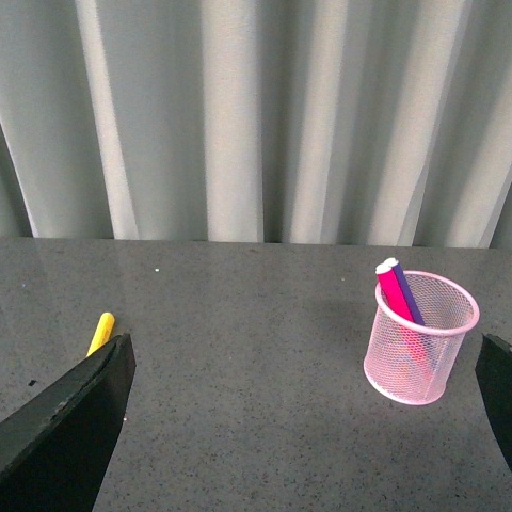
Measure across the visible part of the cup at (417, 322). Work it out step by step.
Real size ≈ 12.6 cm
Edges: (384, 393), (440, 276)
Size in pixels = √((440 − 384)² + (393 − 276)²) = 130 px
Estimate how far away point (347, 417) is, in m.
0.386
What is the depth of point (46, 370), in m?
0.423
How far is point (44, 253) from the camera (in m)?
0.619
